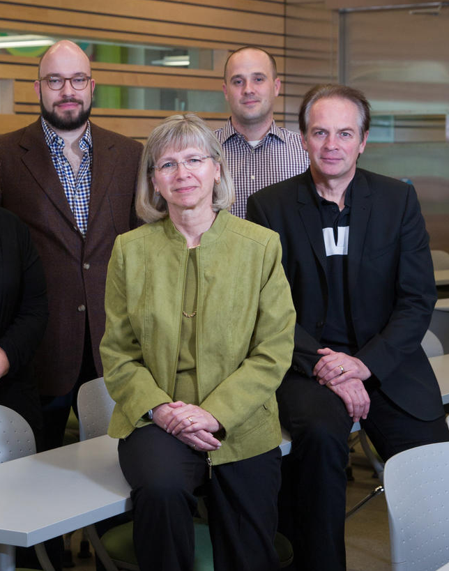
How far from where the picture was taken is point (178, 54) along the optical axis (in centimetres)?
1074

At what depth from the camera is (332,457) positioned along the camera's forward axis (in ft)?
10.7

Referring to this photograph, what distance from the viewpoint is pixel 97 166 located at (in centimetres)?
415

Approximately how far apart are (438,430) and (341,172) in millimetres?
909

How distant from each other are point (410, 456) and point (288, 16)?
32.6 ft

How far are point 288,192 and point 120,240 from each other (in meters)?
0.87

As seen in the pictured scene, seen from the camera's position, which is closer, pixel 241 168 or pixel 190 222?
pixel 190 222

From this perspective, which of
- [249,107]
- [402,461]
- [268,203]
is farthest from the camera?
[249,107]

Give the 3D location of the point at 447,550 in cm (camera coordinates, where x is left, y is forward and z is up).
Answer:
(-52, 255, -62)

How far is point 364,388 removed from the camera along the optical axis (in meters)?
3.53

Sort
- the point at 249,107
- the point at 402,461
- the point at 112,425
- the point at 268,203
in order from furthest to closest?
1. the point at 249,107
2. the point at 268,203
3. the point at 112,425
4. the point at 402,461

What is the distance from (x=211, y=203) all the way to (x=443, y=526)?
1.13 meters

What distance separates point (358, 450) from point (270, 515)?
3992 mm

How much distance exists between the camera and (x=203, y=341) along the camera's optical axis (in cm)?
298

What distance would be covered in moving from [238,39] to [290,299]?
28.3 feet

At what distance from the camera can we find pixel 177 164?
3.08m

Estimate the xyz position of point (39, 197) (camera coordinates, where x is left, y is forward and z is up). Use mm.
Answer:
(691, 4076, 328)

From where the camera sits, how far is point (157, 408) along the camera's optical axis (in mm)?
2915

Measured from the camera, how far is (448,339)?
6.02m

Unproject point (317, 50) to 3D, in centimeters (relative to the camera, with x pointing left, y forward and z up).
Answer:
(-97, 1177, 246)

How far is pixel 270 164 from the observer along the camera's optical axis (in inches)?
190

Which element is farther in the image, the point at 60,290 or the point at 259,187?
the point at 259,187

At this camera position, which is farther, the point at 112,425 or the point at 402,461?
the point at 112,425
